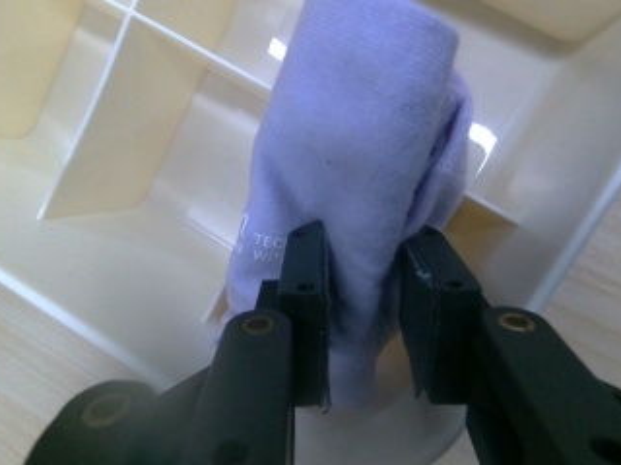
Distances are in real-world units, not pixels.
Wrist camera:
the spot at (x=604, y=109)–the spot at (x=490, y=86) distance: 5.7 cm.
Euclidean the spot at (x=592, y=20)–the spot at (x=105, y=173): 15.3 cm.
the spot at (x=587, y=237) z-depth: 6.9 cm.
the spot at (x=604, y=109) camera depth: 8.6 cm.
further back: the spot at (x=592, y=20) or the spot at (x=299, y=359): The spot at (x=592, y=20).
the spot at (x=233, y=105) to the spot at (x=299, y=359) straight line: 11.0 cm.
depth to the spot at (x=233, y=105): 15.7 cm.
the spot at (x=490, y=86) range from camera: 13.8 cm.
